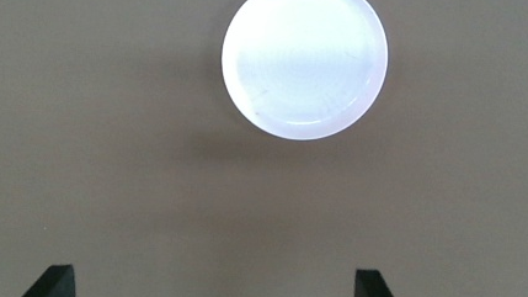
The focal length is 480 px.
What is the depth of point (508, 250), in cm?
61.9
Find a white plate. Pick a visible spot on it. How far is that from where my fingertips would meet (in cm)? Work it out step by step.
Where the fingertips would meet: pixel (219, 280), depth ≈ 16.4 cm
White plate: pixel (305, 42), depth ≈ 54.3 cm
Forward = object depth - fingertip depth = 54.3 - 16.4 = 37.9 cm
Right of the fingertips ≈ 7.4 cm
Down from the fingertips ≈ -13.3 cm
Straight-line distance = √(forward² + right² + down²) = √(37.9² + 7.4² + (-13.3)²) = 40.8 cm
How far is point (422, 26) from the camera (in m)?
0.54
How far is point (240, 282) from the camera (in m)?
0.63
